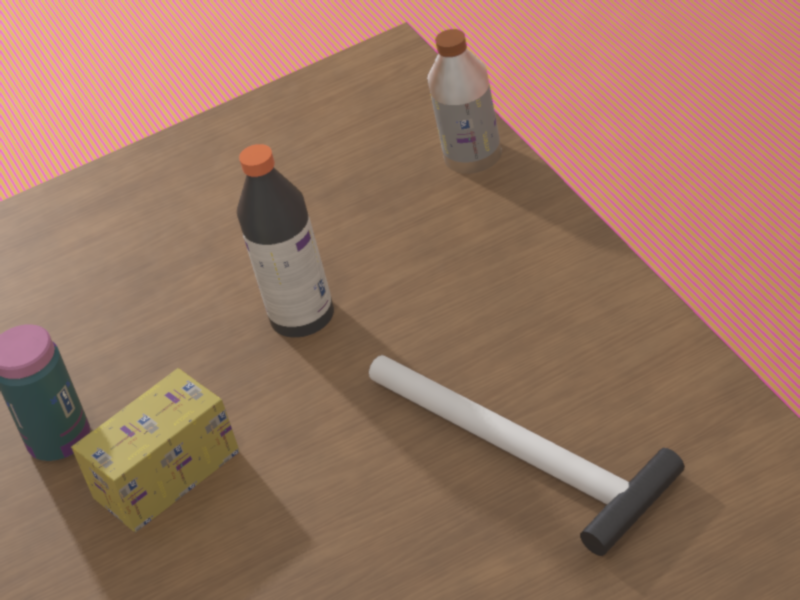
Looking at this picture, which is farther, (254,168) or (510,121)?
(510,121)

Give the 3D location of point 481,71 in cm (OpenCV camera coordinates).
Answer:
(8.1, -22.8, 195.3)

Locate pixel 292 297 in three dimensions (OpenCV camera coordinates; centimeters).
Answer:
(-10.1, -0.2, 184.4)

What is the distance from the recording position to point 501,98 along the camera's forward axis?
3.160 m

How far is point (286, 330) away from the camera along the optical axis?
1.876m

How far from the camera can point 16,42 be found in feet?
11.602

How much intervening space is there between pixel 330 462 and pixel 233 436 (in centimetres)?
9.2

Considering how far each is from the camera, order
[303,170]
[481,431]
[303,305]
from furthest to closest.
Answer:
1. [303,170]
2. [303,305]
3. [481,431]

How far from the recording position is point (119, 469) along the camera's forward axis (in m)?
1.693

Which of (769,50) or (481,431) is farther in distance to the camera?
(769,50)

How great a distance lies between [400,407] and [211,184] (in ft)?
1.368

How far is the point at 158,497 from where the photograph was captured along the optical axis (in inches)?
68.18

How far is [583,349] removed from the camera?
179.9 centimetres

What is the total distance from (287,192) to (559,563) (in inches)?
16.82

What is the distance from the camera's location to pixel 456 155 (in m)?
2.003

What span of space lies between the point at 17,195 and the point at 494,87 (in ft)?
4.020

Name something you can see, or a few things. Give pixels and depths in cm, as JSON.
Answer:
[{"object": "hammer", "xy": [544, 455], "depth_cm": 168.1}, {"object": "box", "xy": [156, 449], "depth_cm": 170.4}]

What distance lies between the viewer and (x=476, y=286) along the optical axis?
1.888m
